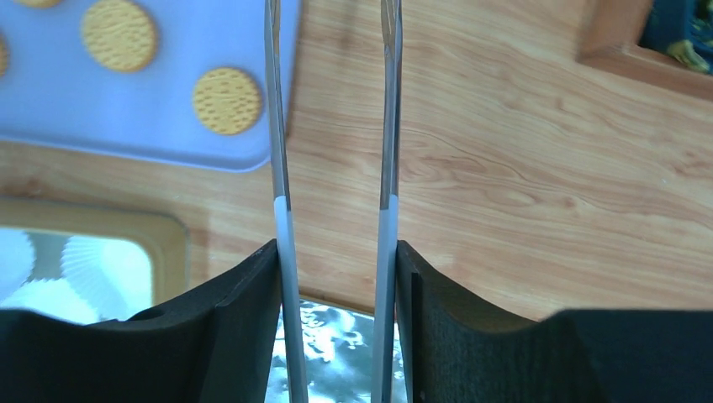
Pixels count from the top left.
(1) From the camera's view, if a tape measure were pulled out from the gripper to reach the cookie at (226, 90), which way would it extend, left or right?
Options: right | left
Solution: left
(2) If someone said the camera shows the cookie on the gripper's left, would you agree or disagree?
Options: disagree | agree
Solution: agree
(3) If the camera had to face the tray at (80, 107) squarely, which way would it rotate, left or right?
Options: right | left
Solution: left
